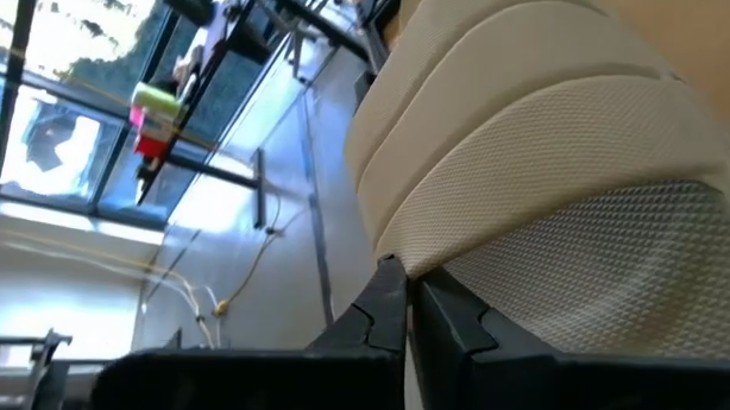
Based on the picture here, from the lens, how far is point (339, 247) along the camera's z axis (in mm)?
2014

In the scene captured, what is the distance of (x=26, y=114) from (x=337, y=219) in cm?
315.1

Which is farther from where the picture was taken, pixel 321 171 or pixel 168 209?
pixel 168 209

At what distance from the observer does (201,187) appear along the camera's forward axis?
4102 mm

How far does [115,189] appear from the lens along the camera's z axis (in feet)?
13.53

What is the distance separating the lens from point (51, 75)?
10.312ft

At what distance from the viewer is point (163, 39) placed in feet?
10.26

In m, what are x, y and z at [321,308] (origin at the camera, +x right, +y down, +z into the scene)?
(-0.223, 0.534, 1.989)

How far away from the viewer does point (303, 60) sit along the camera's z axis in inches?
119.92

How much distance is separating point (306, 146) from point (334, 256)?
2.976 feet

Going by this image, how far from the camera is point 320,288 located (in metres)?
2.05

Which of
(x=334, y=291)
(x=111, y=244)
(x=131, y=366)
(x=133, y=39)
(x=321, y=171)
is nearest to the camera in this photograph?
(x=131, y=366)

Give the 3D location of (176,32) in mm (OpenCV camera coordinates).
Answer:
(-1504, -1376, 3090)

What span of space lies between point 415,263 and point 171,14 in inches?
142.11

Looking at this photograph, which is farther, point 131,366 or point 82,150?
point 82,150

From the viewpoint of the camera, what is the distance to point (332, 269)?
6.597 feet

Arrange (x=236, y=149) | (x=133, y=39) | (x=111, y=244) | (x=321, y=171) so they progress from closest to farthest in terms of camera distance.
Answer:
(x=321, y=171) → (x=133, y=39) → (x=236, y=149) → (x=111, y=244)

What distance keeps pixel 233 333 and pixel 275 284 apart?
573mm

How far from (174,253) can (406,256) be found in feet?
15.24

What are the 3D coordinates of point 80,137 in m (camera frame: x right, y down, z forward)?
(-2.658, -0.633, 3.621)

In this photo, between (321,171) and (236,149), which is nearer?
(321,171)

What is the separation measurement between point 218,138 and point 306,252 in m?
2.13

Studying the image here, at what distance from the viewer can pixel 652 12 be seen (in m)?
0.28
